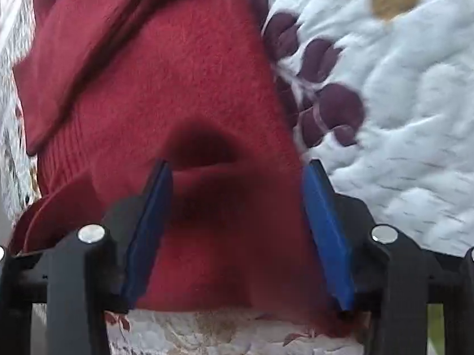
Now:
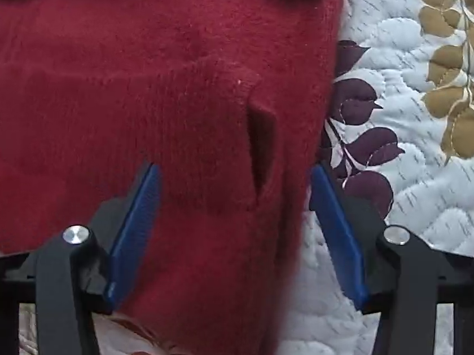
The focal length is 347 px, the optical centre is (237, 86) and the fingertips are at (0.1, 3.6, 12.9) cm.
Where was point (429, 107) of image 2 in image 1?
out of view
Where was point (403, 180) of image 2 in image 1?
[357, 75]
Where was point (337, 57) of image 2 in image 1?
[253, 7]
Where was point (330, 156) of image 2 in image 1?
[293, 94]
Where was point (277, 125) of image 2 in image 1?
[239, 96]
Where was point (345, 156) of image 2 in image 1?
[302, 86]
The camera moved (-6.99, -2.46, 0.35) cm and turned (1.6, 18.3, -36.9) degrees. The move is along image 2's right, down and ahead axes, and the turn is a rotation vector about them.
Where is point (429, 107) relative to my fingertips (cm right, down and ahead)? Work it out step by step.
Same point in image 1: out of view, so can't triangulate
Depth ≈ 13.8 cm
Right of the camera ≈ 8.6 cm
Down from the camera ≈ 0.9 cm
Offset = (right, down, depth) − fingertips = (8.6, 0.9, 13.8) − (0.1, 3.6, 12.9) = (8.5, -2.7, 0.9) cm
Is that point where the fingertips would close? no
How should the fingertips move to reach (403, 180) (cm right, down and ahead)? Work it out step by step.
Same point in image 1: (357, 75)
Lens distortion: too large to triangulate
Depth ≈ 13.0 cm
Right of the camera ≈ 6.9 cm
Down from the camera ≈ 4.0 cm
Offset = (right, down, depth) − fingertips = (6.9, 4.0, 13.0) − (0.1, 3.6, 12.9) = (6.8, 0.4, 0.1) cm
Is that point where the fingertips would close? no
